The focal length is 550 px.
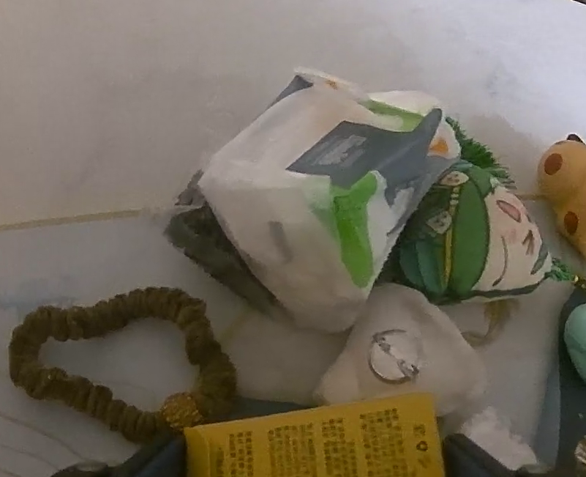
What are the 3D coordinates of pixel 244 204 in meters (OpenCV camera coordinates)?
(-0.014, -0.010, 0.158)

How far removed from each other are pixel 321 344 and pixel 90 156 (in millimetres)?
140

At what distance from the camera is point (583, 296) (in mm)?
235

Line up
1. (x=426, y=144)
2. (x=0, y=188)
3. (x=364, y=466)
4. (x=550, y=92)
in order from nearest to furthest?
(x=364, y=466) → (x=426, y=144) → (x=0, y=188) → (x=550, y=92)

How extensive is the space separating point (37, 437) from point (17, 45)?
0.24m

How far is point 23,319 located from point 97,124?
0.11m

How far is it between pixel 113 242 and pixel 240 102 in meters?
0.11

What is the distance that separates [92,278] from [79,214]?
35 mm

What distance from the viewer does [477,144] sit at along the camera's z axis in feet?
0.95

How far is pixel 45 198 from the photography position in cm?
22.7

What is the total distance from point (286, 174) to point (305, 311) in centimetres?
4.7

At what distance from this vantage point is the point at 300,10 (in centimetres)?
35.0

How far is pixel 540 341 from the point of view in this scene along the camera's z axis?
0.713ft

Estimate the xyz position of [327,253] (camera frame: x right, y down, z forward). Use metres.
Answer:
(0.010, 0.004, 0.156)

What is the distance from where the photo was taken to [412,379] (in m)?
0.17

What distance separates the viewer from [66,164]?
24.1 cm

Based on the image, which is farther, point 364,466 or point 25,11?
point 25,11

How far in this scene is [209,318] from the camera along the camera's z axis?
0.20m

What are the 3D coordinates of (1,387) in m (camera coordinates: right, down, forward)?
(-0.107, 0.050, 0.173)

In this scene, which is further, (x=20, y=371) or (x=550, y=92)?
(x=550, y=92)

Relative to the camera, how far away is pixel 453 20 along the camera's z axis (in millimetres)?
382

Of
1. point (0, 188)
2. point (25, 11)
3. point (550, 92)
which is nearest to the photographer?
point (0, 188)
